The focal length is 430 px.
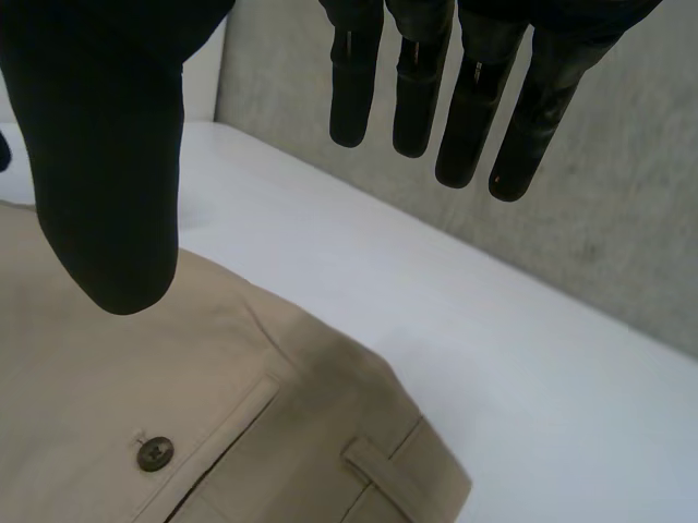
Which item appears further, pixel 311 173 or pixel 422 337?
pixel 311 173

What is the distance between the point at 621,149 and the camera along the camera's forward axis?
558 millimetres

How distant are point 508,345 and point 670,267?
0.916ft

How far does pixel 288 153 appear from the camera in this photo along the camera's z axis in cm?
86.7

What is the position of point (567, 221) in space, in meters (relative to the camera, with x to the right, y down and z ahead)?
(0.321, -0.052, 0.616)

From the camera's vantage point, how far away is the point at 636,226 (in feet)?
1.869

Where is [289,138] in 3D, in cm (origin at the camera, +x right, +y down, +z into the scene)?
(-11.1, -23.8, 85.8)

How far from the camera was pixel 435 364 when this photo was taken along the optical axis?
40.4 centimetres

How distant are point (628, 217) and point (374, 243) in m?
0.343

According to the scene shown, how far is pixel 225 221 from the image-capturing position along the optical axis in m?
0.533

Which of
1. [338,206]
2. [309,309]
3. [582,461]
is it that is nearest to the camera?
[582,461]

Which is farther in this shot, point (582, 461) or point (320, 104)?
point (320, 104)

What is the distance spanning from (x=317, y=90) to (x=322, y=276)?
45.1cm

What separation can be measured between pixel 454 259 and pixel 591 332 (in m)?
0.202

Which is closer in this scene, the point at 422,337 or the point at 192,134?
the point at 422,337

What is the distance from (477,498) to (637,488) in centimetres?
14.6

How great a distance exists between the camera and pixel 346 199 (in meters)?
0.726

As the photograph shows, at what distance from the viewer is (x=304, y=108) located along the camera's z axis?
2.687 ft

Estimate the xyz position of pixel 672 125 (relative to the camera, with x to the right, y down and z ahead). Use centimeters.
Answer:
(40.2, -16.2, 52.3)

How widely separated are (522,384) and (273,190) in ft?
1.464

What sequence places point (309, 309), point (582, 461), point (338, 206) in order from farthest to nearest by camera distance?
1. point (338, 206)
2. point (309, 309)
3. point (582, 461)

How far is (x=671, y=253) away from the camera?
21.88 inches

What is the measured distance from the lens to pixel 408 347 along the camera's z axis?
0.414 meters
